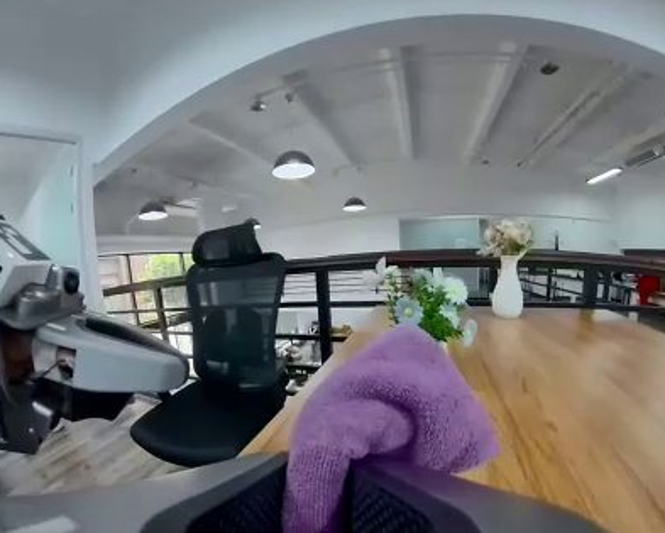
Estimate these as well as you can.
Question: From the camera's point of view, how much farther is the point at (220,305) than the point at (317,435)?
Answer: 99.2 cm

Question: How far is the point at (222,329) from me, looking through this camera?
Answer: 105.1 cm

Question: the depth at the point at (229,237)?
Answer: 109.3 cm

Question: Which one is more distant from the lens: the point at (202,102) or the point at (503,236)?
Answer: the point at (202,102)

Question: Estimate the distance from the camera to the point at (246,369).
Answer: 99.4 cm

